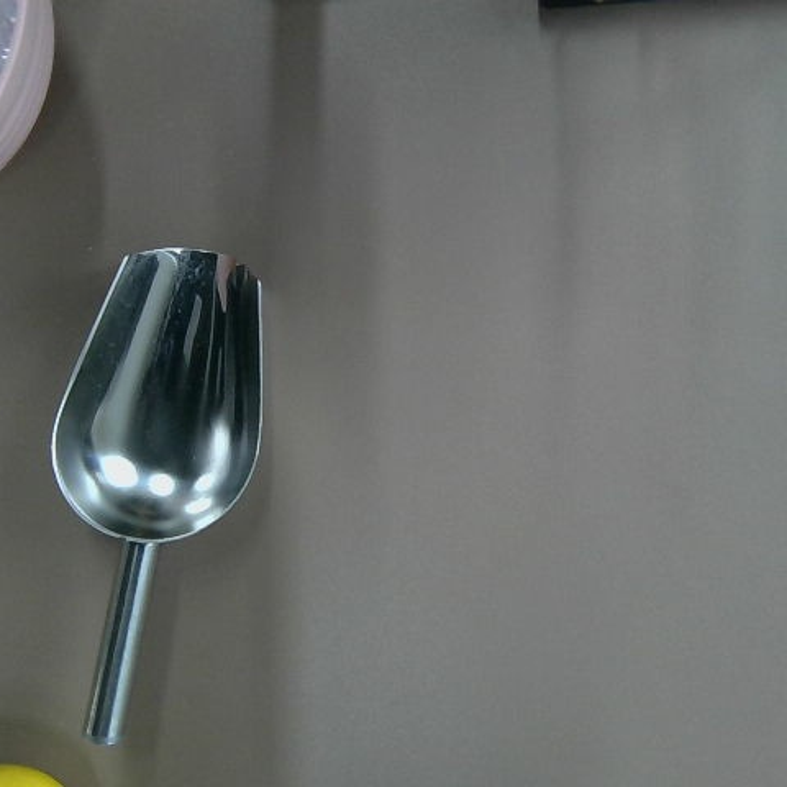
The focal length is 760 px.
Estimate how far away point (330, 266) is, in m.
0.40
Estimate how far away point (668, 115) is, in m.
0.40
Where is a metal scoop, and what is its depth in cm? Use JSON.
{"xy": [164, 410], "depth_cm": 36.7}
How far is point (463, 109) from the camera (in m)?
0.40
